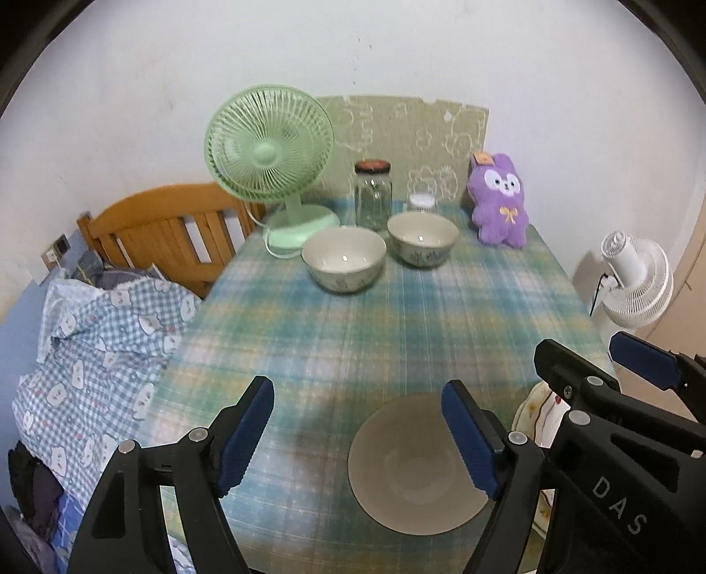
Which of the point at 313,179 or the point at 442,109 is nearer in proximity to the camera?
the point at 313,179

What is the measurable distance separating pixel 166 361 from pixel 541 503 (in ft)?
2.501

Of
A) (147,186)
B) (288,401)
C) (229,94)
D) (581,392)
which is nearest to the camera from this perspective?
(581,392)

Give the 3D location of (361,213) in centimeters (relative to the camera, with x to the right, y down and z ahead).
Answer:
(1.1, -19.5, 53.4)

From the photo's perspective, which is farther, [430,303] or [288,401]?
[430,303]

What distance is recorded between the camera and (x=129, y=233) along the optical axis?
0.716 meters

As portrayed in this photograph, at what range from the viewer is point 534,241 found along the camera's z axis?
53.4 cm

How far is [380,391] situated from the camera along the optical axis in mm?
307

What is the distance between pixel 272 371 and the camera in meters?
0.330

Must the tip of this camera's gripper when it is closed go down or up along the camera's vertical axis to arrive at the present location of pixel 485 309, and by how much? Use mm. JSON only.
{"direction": "up", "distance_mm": 33}

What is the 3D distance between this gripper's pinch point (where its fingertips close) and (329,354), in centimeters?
22.1

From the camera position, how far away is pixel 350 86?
1.446 feet

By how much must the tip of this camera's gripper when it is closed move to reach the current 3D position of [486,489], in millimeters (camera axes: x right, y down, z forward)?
(41, 21, -67)

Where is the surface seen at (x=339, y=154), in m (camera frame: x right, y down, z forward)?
(-0.039, -0.361, 0.565)

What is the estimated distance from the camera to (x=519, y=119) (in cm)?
42.7

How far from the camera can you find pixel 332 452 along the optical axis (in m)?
0.257

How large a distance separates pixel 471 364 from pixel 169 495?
41.4 centimetres

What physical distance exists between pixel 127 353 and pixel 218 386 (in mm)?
525

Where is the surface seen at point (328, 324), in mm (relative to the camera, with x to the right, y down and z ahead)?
(-38, 23, 383)

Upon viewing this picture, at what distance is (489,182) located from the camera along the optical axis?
480 millimetres

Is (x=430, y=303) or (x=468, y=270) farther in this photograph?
(x=468, y=270)

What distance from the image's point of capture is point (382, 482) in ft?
0.611

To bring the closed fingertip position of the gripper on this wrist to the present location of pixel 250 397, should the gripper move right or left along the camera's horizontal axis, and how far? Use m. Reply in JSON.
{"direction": "left", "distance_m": 0.040}

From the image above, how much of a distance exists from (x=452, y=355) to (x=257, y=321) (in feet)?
0.933

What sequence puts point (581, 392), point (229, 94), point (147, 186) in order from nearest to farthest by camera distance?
point (581, 392) < point (229, 94) < point (147, 186)

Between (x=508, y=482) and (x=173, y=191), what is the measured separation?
2.915ft

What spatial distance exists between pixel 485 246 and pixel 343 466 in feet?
1.609
